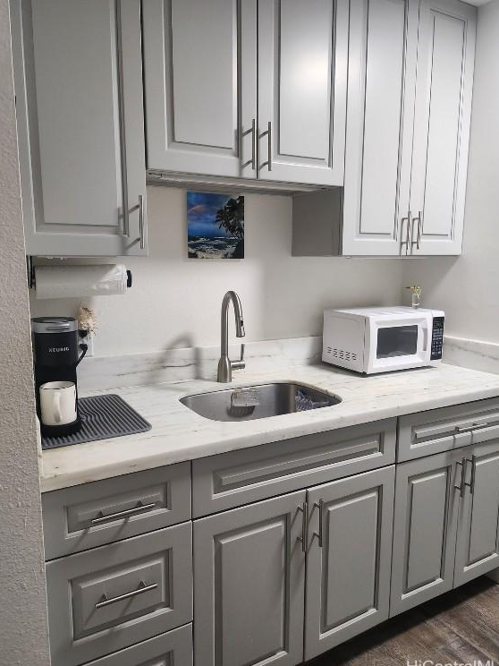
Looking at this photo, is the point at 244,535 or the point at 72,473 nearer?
the point at 72,473

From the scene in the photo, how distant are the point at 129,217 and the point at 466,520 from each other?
5.81ft

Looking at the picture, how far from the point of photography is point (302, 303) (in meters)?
2.35

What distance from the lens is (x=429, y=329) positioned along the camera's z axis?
7.32ft

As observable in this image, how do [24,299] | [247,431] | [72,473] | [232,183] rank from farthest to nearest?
1. [232,183]
2. [247,431]
3. [72,473]
4. [24,299]

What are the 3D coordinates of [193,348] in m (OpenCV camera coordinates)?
(-0.23, 0.07, 2.05)

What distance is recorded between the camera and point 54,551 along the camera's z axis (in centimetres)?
118

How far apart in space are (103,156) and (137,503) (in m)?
0.99

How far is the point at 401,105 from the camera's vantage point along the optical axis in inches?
79.3

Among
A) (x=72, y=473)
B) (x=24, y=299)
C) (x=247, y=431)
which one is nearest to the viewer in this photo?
(x=24, y=299)

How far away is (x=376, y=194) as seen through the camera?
6.58 ft

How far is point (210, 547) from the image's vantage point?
1404 mm

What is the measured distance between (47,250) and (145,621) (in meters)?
1.06

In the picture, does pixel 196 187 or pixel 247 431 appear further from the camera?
pixel 196 187

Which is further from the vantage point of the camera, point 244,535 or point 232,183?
point 232,183

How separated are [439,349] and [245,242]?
103cm

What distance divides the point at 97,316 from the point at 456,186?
169cm

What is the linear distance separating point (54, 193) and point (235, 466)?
0.94 m

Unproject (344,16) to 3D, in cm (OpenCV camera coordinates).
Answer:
(35, -117, 181)

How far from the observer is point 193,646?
142 centimetres

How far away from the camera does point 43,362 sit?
4.75ft

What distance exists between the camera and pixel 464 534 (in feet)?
6.65

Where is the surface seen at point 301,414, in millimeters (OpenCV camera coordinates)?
(170, 265, 1590)
